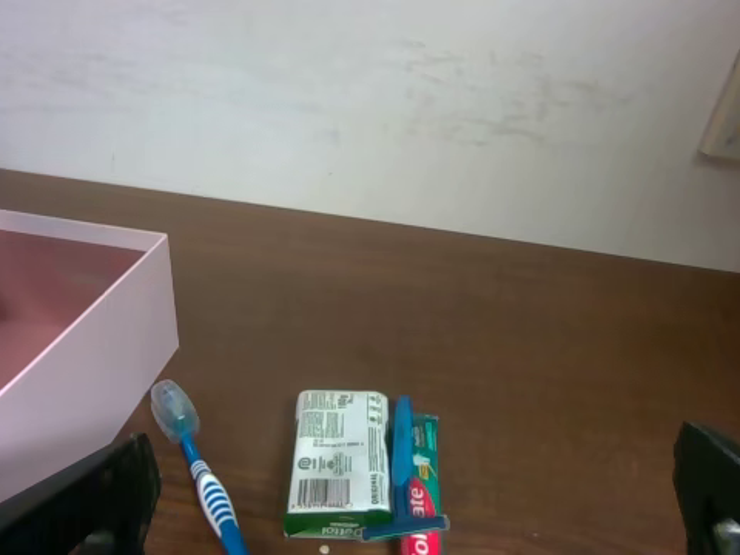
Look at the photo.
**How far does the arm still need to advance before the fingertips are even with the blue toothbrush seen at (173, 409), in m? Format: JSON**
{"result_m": 0.159}

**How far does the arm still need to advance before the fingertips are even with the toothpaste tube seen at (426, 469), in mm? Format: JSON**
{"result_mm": 136}

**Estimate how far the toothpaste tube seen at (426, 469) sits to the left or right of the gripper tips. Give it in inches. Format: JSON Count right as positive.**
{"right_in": 0.6}

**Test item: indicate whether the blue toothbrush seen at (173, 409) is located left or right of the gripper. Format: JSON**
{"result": "left"}

